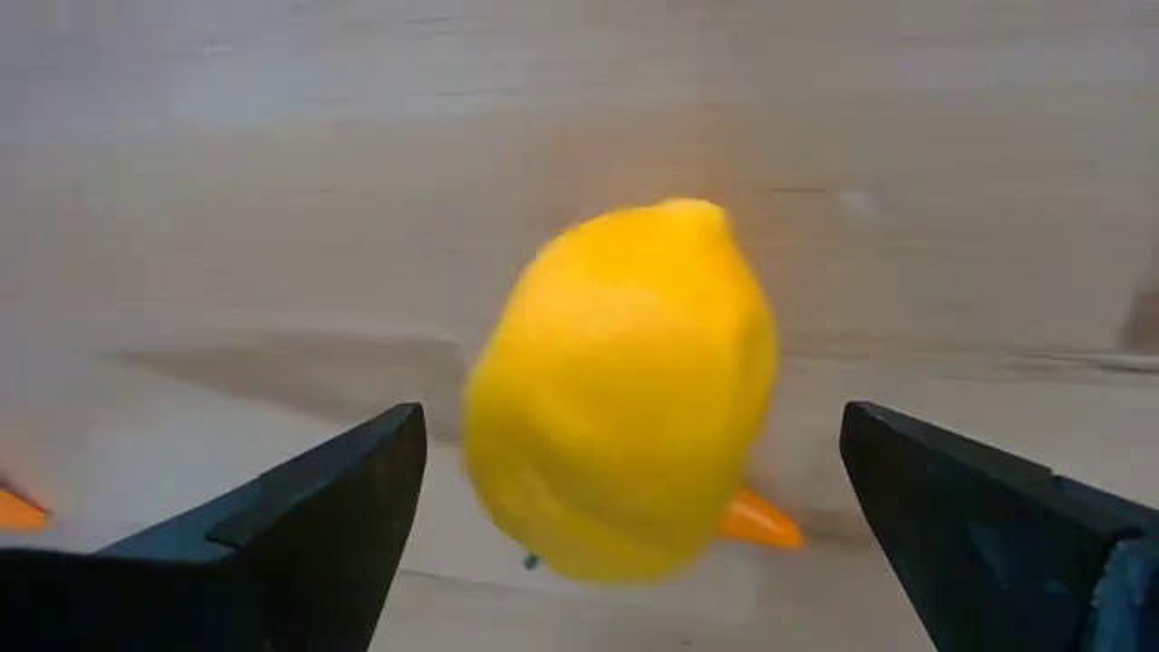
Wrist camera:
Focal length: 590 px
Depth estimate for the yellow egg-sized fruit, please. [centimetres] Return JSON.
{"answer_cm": 7.8}
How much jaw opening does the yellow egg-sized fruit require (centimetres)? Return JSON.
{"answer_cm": 4.8}
